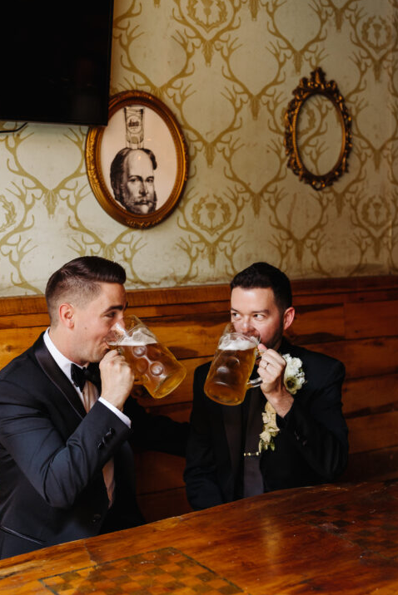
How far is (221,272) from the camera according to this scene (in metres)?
3.13

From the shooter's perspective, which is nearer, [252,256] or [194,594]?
[194,594]

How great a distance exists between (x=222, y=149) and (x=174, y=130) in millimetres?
265

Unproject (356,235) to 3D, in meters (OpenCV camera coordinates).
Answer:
(0.77, -0.30, 3.56)

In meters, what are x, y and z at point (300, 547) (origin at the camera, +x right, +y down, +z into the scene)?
(0.23, 0.58, 1.66)

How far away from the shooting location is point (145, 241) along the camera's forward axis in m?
2.92

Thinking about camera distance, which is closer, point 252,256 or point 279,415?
point 279,415

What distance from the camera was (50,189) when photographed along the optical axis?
2.68m

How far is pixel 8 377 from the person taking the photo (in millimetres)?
2075

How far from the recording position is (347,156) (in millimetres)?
3496

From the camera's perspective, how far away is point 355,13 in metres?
3.46

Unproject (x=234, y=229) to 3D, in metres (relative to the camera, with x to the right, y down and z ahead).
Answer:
(0.15, -0.30, 3.16)

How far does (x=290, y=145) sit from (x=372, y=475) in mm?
1598

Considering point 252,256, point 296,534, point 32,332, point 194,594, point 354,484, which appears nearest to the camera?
point 194,594

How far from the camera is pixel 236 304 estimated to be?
245 centimetres

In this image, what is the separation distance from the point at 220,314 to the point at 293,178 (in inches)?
30.3

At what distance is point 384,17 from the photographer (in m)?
3.56

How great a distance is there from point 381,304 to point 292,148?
0.87 meters

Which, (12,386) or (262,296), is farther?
(262,296)

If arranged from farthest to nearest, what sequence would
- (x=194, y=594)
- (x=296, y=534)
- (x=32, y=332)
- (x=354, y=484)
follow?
1. (x=32, y=332)
2. (x=354, y=484)
3. (x=296, y=534)
4. (x=194, y=594)

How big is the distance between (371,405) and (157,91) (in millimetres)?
1767

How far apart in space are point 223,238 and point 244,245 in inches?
4.6

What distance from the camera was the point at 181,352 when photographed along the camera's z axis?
2.91 m
